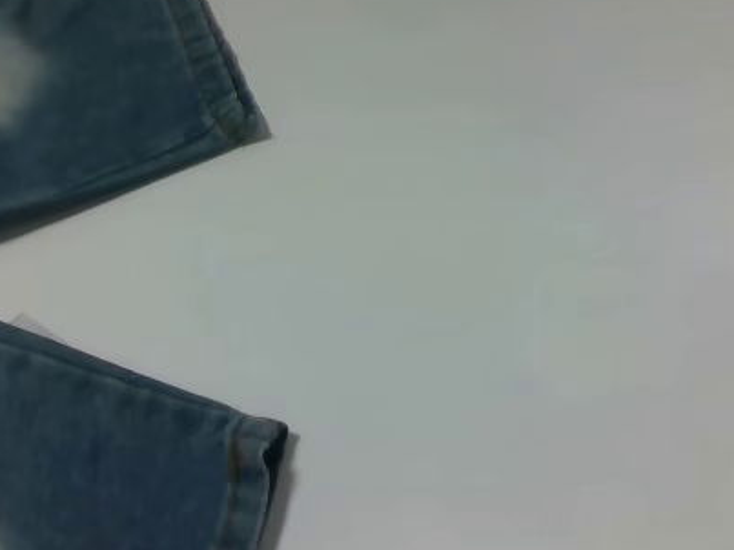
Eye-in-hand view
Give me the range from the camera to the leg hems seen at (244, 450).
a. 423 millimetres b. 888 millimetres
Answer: a
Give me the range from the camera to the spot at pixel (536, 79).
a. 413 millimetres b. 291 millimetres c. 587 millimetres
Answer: c
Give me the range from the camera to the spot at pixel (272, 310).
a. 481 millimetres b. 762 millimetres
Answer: a
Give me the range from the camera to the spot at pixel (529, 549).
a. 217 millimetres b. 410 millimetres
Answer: b
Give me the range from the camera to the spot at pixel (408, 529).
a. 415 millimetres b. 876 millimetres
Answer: a
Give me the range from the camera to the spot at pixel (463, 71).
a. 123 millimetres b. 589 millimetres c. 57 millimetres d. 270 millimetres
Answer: b
